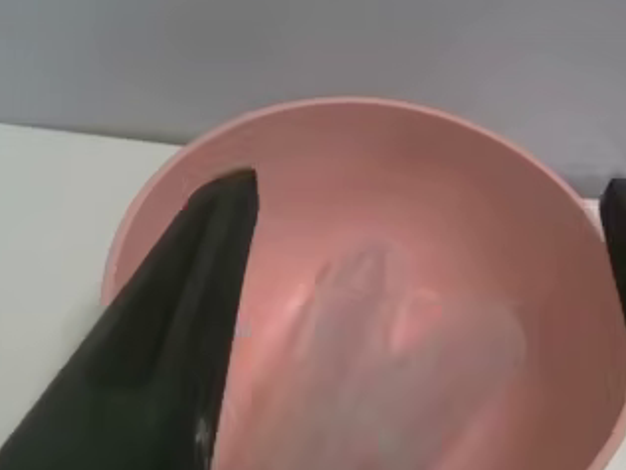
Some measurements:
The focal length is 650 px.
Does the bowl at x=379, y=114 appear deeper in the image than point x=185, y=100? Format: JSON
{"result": false}
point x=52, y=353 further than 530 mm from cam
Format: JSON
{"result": false}
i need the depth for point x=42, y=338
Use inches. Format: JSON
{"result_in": 9.7}
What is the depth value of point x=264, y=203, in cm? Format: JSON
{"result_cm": 23.2}
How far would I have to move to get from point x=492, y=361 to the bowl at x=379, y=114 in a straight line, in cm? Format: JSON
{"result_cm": 9.6}
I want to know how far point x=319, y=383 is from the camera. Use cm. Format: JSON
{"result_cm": 22.6}
